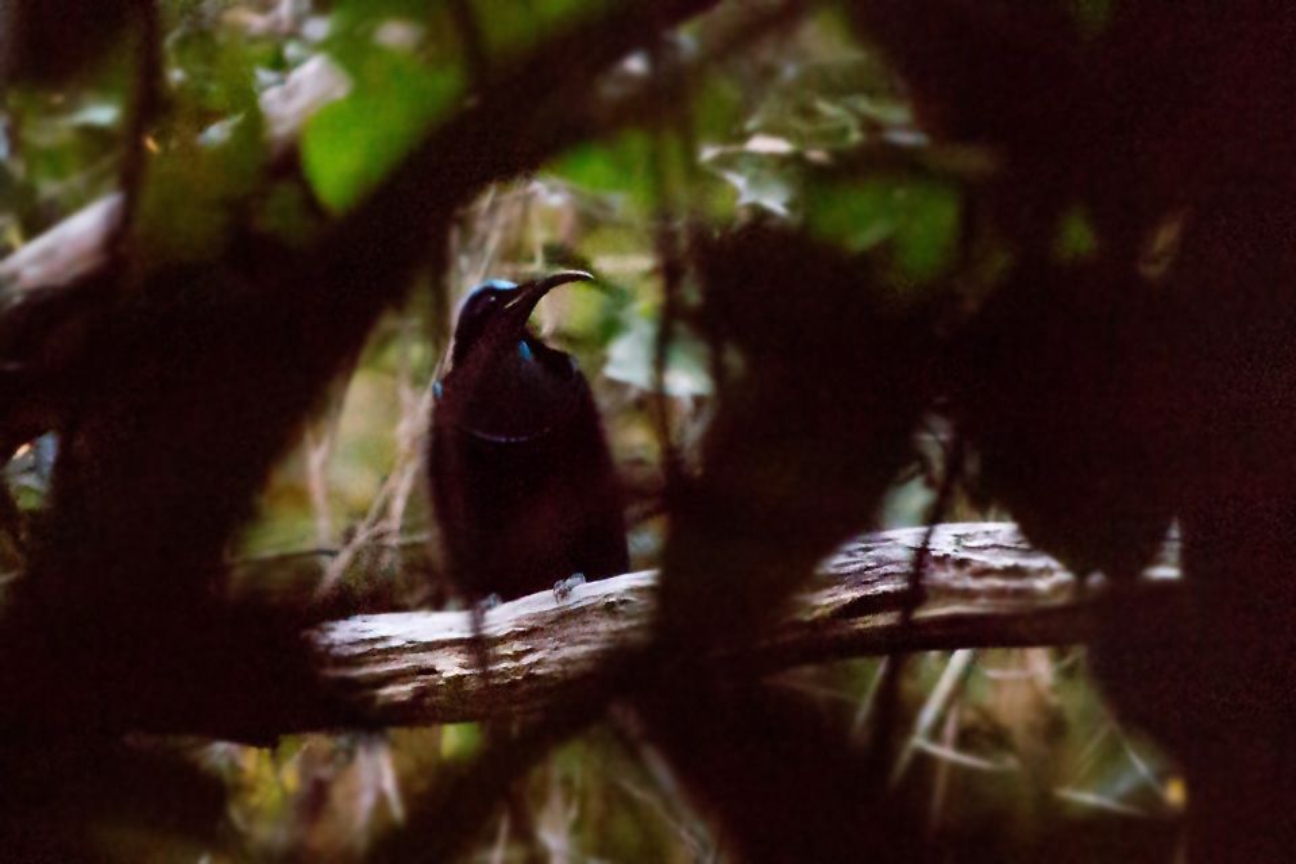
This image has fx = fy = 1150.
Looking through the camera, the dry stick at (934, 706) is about 62.6 centimetres away.
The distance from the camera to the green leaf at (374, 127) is 63.7 centimetres.
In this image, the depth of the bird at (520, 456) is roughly 65.4 centimetres.
